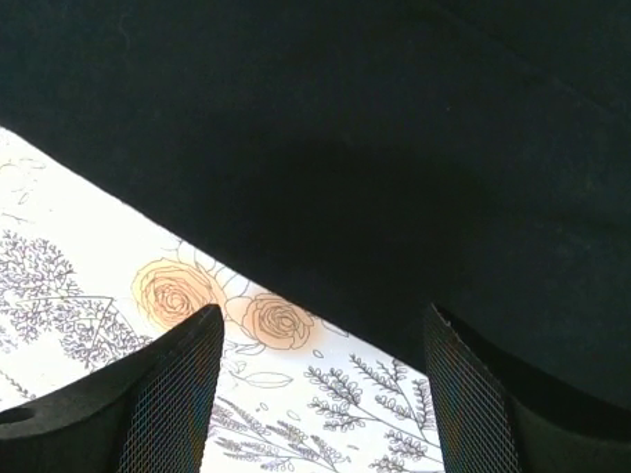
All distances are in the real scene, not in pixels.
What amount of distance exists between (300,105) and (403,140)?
0.033m

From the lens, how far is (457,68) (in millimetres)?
153

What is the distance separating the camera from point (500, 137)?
15.9 cm

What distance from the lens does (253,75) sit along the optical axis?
0.546 feet

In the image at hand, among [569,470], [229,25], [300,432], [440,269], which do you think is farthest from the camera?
[300,432]

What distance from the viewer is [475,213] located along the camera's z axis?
0.171m

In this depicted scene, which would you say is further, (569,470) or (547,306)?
(547,306)

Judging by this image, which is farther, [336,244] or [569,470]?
[336,244]

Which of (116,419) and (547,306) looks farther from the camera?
(547,306)

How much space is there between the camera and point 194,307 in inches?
8.49

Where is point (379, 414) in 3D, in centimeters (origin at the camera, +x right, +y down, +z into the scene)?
(2.6, 7.2, 21.9)

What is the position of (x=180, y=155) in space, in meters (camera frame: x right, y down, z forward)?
(-0.045, -0.027, 0.183)

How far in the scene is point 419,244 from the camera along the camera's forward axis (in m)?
0.180

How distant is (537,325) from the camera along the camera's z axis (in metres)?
0.184

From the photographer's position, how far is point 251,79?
0.548 ft

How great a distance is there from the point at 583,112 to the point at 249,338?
0.142 meters

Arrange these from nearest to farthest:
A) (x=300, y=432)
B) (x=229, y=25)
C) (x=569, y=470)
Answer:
(x=569, y=470) < (x=229, y=25) < (x=300, y=432)

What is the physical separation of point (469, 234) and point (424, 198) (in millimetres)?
19

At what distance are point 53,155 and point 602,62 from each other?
7.04 inches

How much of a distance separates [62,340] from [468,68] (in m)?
0.201

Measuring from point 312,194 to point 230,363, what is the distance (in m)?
0.087

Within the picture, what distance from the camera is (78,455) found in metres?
0.065

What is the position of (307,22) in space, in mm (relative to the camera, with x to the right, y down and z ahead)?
(-2, -61, 156)
